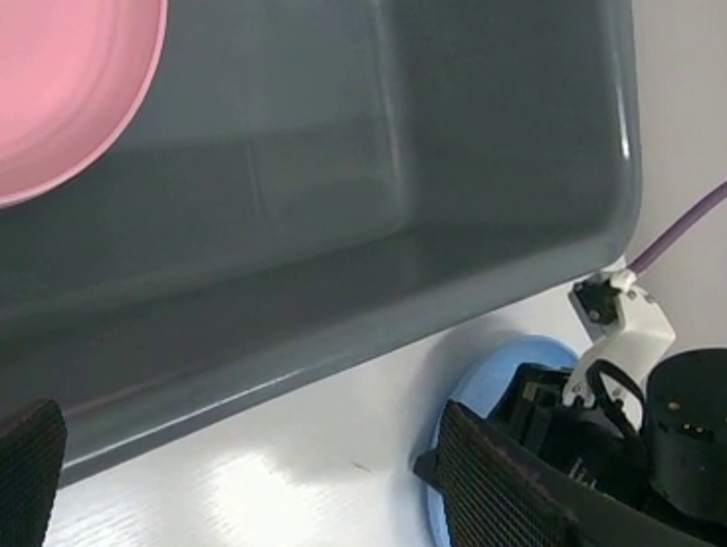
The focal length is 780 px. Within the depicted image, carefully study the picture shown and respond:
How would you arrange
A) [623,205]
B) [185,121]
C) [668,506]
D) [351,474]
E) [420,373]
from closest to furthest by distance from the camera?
1. [668,506]
2. [185,121]
3. [623,205]
4. [351,474]
5. [420,373]

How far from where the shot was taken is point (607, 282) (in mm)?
434

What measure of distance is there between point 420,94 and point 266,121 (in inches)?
4.39

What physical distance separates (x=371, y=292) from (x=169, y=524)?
0.170m

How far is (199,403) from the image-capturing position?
23.4cm

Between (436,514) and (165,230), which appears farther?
(436,514)

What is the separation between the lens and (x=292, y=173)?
44.5 centimetres

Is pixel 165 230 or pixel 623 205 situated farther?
pixel 623 205

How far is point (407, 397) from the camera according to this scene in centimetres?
51.9

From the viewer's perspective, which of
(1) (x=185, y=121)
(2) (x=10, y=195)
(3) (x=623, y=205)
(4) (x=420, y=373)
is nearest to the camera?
(2) (x=10, y=195)

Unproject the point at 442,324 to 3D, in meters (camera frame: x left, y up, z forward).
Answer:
(-0.031, -0.021, 0.321)

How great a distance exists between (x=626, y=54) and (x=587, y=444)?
0.204m

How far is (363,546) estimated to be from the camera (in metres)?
0.486

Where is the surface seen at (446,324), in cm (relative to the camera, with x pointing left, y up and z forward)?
(-3.3, -2.1, 32.3)

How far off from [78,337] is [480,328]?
33.7 cm

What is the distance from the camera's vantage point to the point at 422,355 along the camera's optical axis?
1.743 feet

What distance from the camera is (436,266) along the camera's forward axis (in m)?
0.368

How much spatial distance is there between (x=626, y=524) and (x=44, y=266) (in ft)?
0.992

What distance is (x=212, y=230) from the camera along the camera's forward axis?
1.323 feet

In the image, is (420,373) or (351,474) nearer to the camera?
(351,474)

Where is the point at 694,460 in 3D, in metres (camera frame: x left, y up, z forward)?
(-0.135, -0.077, 0.330)

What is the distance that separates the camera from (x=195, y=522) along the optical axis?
397 millimetres

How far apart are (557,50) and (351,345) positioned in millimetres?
238
